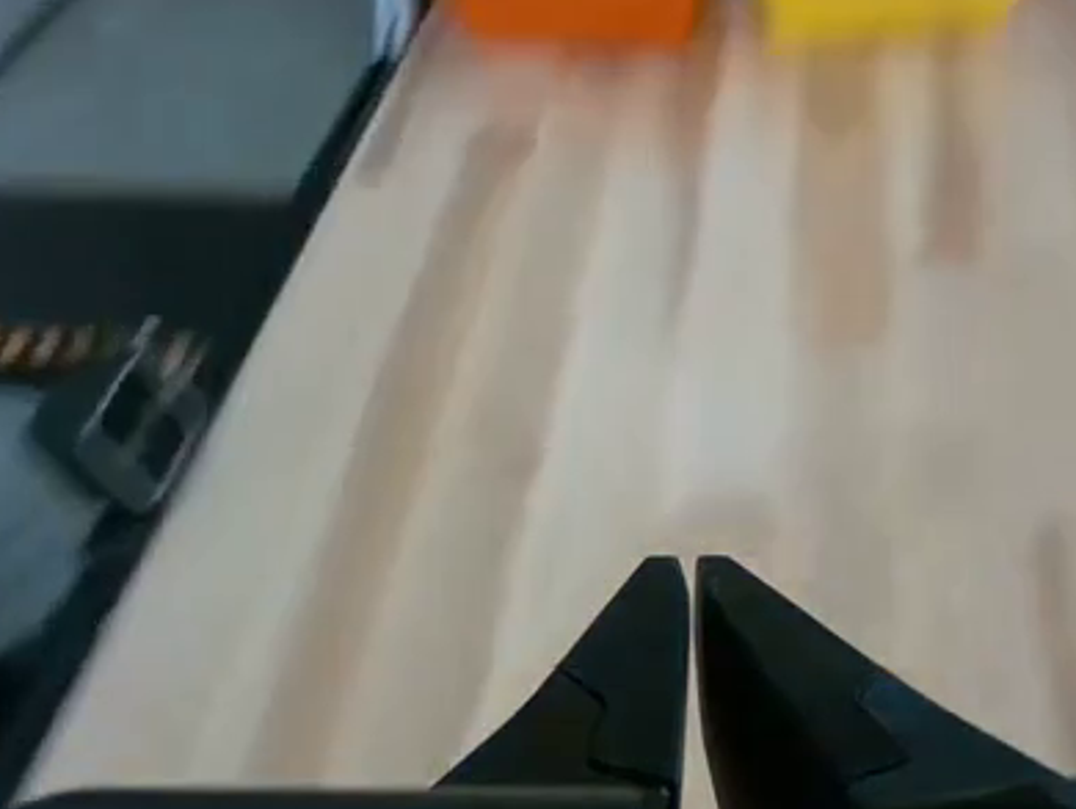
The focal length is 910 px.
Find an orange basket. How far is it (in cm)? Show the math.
Pixel: (525, 1)
Edge pixels: (453, 4), (699, 4)
Span in the image = 699 - 453 = 246 px
Actual span: about 13.6 cm
Depth = focal length * actual span / span in the image = 910 * 13.6 / 246 = 50.3 cm
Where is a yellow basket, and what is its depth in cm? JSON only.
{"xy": [831, 1], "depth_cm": 47.7}
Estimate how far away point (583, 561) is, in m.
0.313
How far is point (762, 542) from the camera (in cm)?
31.2
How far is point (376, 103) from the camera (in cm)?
49.6
